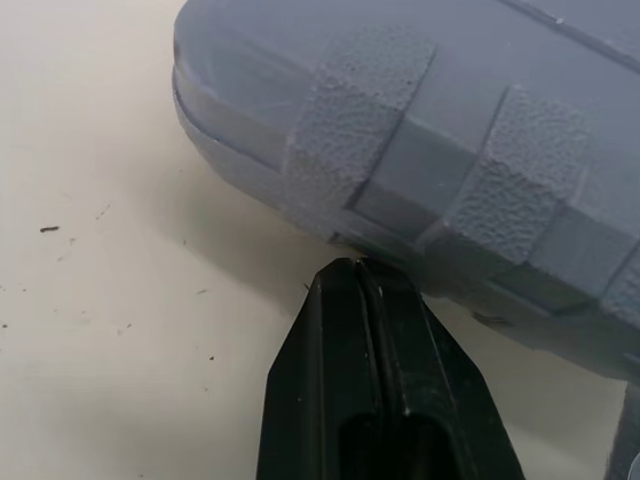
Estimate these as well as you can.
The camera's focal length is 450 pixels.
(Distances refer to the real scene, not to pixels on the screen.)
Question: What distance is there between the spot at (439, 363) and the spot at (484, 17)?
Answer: 4.8 cm

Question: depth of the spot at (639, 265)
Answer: 5.8 cm

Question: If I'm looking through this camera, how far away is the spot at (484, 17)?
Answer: 6.1 cm

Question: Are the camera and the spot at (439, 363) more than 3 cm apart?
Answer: yep

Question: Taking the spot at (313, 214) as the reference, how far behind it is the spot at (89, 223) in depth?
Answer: 2.5 cm

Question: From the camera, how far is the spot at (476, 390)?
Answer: 6.4 cm

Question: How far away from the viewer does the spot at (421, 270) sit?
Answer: 7.5 cm

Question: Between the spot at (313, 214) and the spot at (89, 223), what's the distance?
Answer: 5.5 cm

